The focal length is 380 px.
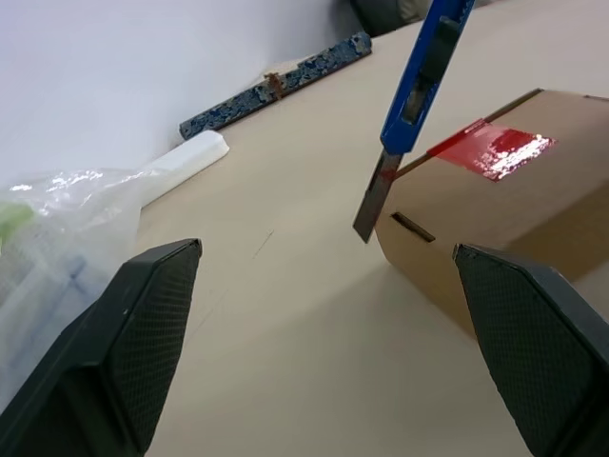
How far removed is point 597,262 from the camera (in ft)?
0.550

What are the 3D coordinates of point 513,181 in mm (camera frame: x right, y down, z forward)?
(103, -24, 183)

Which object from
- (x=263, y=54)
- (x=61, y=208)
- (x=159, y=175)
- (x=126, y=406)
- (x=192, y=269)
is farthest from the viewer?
(x=263, y=54)

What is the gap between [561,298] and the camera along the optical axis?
2.62 inches

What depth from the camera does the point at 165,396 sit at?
0.078 meters

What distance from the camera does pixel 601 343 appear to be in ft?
0.189

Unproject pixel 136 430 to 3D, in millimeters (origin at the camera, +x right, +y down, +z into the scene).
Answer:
(-29, 35, 65)

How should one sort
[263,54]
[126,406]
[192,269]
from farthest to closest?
1. [263,54]
2. [192,269]
3. [126,406]

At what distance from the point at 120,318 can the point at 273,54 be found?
0.910 meters

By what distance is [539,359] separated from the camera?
6.7 cm

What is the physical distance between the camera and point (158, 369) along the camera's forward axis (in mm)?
72

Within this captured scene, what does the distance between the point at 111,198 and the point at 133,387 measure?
0.437 metres

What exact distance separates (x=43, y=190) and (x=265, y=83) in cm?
47.6

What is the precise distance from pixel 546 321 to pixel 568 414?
0.015 meters

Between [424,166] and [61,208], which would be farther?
[61,208]

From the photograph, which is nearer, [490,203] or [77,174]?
[490,203]

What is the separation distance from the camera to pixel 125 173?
0.475 meters

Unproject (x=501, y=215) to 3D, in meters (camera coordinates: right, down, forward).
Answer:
(0.089, -0.006, 0.167)

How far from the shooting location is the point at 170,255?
0.262 ft

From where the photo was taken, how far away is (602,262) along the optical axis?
0.169 m

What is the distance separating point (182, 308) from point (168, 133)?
27.06 inches

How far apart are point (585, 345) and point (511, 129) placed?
0.641ft

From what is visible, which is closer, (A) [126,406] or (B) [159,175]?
(A) [126,406]
